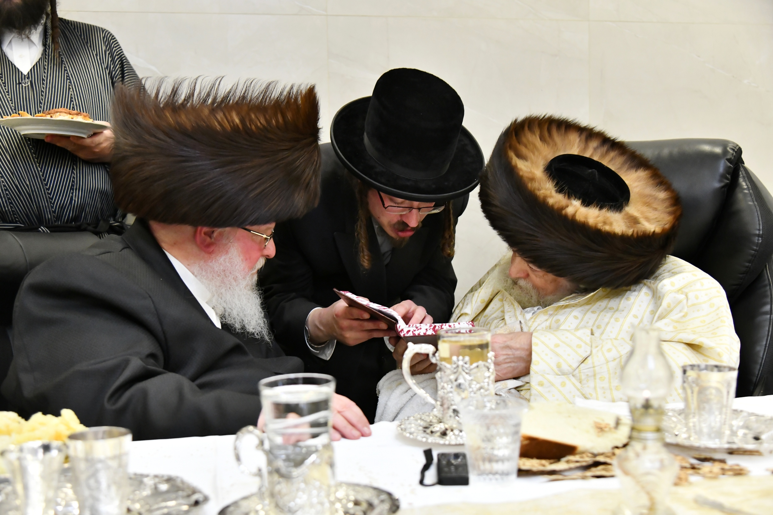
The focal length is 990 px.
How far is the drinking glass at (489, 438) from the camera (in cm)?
115.0
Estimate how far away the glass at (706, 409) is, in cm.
126.3
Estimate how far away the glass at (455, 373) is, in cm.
137.0
